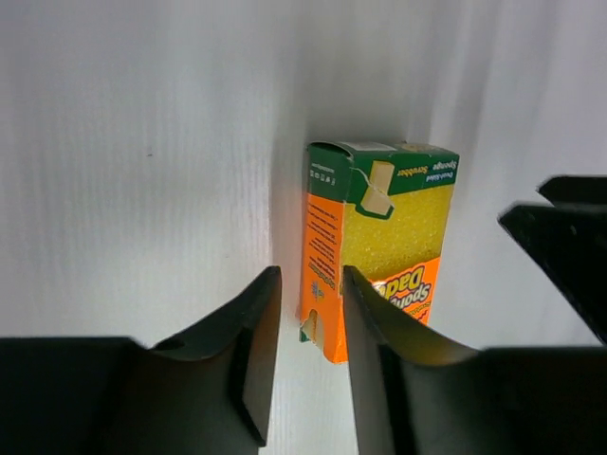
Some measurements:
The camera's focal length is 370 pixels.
Query: is the pack at column 379, row 237 more right than the gripper fingers
Write 1 for yes and 0 for no.
Result: 1
Query: How far must I push the gripper forward so the fingertips line up with the pack at column 379, row 237, in m? Digits only.
Result: 0.039
